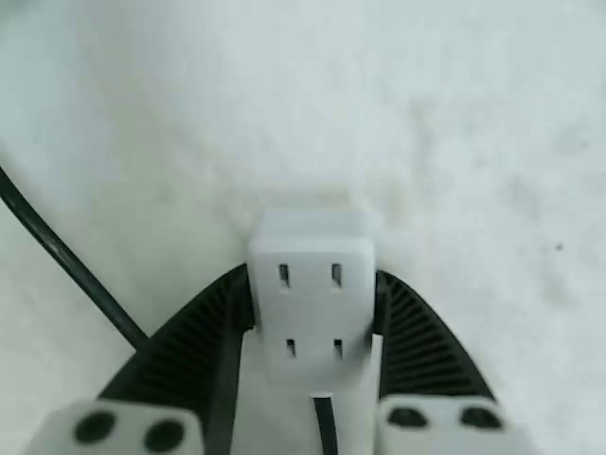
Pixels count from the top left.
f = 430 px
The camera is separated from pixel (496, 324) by 0.145 metres.
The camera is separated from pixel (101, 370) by 0.192 metres.
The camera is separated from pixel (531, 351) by 0.144 metres.
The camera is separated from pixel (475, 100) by 0.132 metres.
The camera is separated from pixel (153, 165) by 0.164 metres.
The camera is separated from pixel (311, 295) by 0.120 metres.
